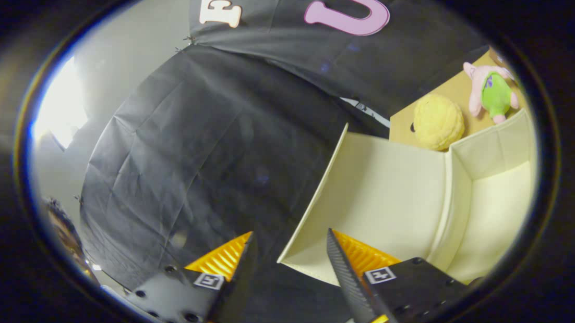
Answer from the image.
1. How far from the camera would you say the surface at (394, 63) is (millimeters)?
~491 millimeters
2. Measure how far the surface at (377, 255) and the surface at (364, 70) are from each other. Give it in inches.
~31.5 inches
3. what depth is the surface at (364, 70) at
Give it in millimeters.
~604 millimeters
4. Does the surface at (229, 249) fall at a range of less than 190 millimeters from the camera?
yes
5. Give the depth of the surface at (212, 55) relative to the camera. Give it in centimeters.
~70.8 centimeters
